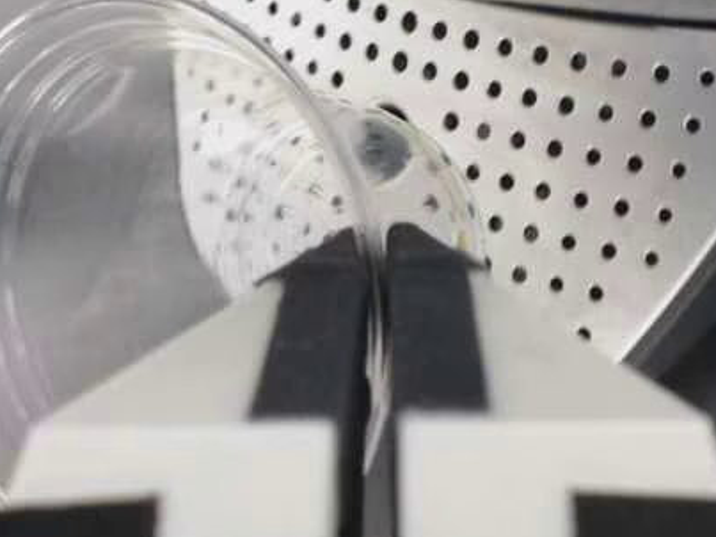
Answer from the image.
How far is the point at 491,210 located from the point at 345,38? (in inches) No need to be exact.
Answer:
2 in.
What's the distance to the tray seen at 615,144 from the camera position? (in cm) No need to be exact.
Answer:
21 cm.
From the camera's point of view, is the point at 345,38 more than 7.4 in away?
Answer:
Yes.
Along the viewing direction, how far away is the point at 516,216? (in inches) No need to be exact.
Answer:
9 in.
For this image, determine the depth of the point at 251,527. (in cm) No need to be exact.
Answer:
6 cm.
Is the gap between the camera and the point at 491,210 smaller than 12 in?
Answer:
Yes.
